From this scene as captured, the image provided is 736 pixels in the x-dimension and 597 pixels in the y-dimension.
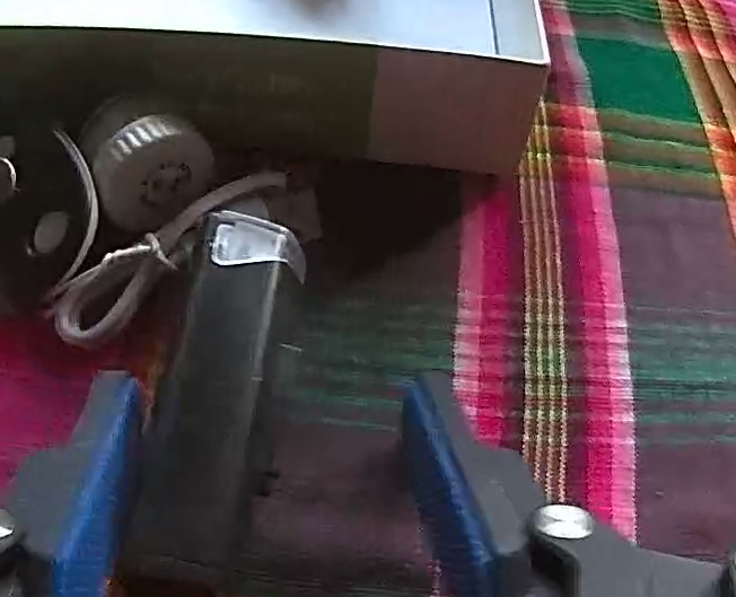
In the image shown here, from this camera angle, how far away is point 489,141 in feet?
0.51

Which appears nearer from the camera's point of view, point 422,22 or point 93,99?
point 93,99

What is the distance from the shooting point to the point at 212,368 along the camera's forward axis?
0.11m

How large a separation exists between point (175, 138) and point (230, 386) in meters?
0.06

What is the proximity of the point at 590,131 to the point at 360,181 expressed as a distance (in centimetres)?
6.8

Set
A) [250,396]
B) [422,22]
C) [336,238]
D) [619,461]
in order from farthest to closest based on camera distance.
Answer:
[422,22]
[336,238]
[619,461]
[250,396]

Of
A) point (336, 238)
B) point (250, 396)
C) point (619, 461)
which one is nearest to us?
point (250, 396)

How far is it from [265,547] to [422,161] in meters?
0.10

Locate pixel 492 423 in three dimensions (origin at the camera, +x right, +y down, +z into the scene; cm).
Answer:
(2.5, 2.5, 13.6)

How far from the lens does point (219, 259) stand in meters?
0.12

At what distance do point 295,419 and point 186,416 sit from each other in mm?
32

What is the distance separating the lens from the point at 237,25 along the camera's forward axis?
0.19 m

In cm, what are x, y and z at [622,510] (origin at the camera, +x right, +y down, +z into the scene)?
(5.1, 4.2, 12.6)

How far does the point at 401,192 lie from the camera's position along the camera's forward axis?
0.17m

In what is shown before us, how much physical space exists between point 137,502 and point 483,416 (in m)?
0.07

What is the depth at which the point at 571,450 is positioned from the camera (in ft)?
0.44

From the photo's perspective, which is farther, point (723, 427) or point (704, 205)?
point (704, 205)

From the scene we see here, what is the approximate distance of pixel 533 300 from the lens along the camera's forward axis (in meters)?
0.15

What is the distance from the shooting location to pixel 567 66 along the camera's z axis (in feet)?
0.64

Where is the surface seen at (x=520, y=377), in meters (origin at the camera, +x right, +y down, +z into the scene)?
(0.032, 0.017, 0.141)

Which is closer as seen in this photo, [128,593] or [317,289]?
[128,593]

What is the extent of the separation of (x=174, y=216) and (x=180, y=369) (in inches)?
1.85

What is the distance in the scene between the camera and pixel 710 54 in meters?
0.21
